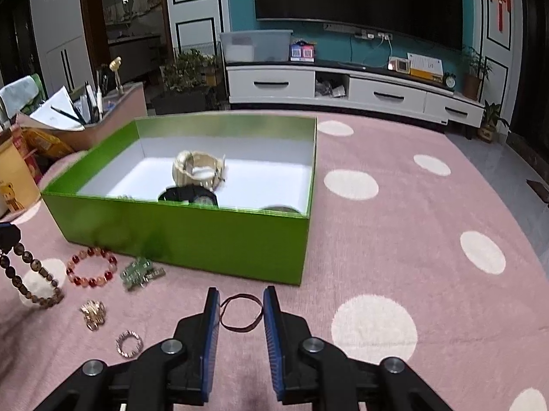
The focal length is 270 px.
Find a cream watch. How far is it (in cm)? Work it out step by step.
Position in the image: (187, 161)
Opposite edges: (173, 167), (222, 173)
Size in pixels = sqrt((222 - 173)**2 + (173 - 167)**2) = 49 px
Real size ~ 6.1 cm
Depth = focal length * real size / size in pixels = 270 * 6.1 / 49 = 33.6 cm
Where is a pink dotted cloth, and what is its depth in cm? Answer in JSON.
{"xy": [421, 269], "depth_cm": 21.3}
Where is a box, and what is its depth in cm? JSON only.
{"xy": [269, 152], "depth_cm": 36.0}
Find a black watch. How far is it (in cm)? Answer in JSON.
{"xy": [185, 193], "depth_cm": 30.9}
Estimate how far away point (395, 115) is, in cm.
161.1
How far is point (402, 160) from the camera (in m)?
0.37
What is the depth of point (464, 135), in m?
1.58
